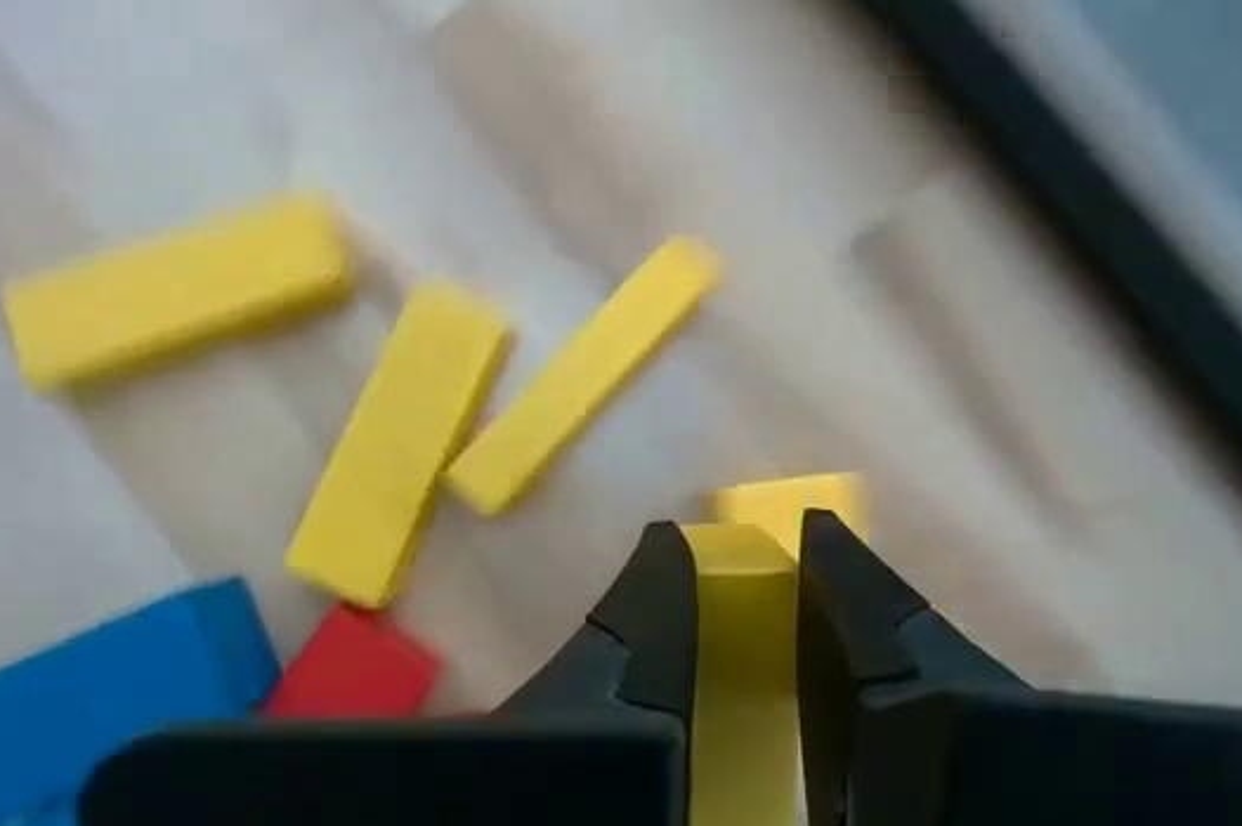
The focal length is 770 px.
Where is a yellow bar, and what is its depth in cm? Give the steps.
Location: (511, 451)
Edges: (561, 350), (608, 394)
Apparent size = √((608 − 561)² + (394 − 350)²) = 64 px
Physical size ≈ 1.5 cm
Distance = focal length × physical size ÷ apparent size = 770 × 1.5 ÷ 64 = 18.0 cm
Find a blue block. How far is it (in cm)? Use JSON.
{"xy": [175, 664], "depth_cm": 16.1}
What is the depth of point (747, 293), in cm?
20.7
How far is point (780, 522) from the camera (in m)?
0.17
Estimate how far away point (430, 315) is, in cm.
18.4
